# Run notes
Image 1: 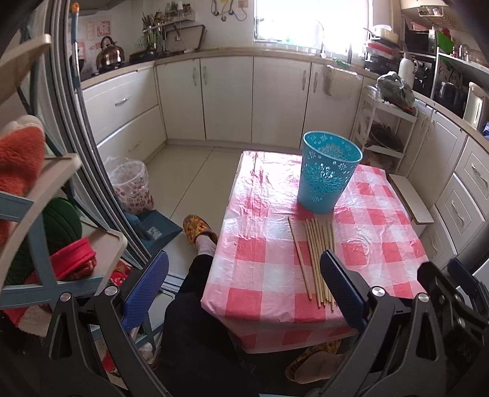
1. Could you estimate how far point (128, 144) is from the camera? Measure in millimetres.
1016
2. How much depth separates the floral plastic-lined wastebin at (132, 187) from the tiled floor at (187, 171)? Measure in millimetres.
489
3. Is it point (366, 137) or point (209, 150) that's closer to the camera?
point (366, 137)
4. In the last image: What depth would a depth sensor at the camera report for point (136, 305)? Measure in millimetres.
68
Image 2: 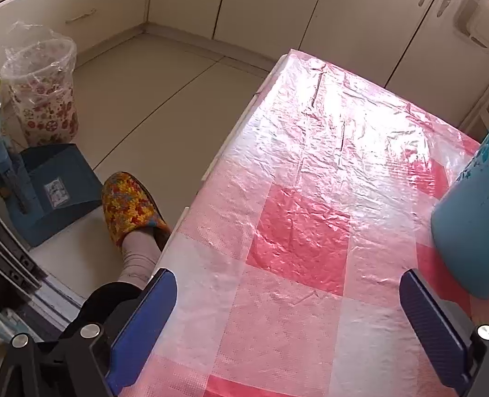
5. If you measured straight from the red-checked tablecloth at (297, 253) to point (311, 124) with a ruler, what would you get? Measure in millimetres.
115
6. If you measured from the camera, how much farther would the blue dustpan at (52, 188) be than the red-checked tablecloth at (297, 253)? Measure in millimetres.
446
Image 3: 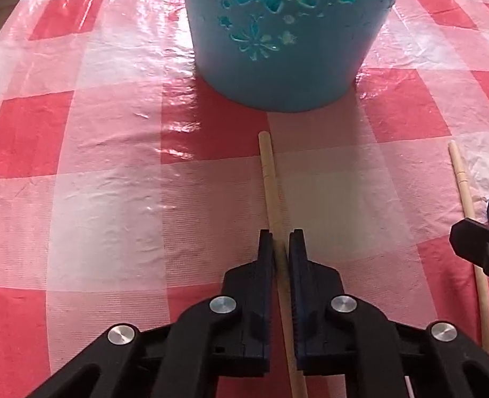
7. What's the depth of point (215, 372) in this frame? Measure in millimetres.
73
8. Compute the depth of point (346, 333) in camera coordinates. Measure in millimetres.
76
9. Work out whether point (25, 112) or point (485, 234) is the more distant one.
point (25, 112)
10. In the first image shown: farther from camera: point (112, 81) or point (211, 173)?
point (211, 173)
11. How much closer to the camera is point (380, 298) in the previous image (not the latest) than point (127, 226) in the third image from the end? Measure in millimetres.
349
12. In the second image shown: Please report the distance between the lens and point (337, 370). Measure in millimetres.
111
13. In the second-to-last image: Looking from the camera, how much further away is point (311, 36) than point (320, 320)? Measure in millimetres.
801
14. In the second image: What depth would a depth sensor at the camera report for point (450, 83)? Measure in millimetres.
805
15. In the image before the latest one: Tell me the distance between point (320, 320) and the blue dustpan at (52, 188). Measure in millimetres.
701
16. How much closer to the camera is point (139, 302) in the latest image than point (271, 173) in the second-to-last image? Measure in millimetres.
53
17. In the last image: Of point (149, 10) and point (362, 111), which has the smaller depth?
point (362, 111)
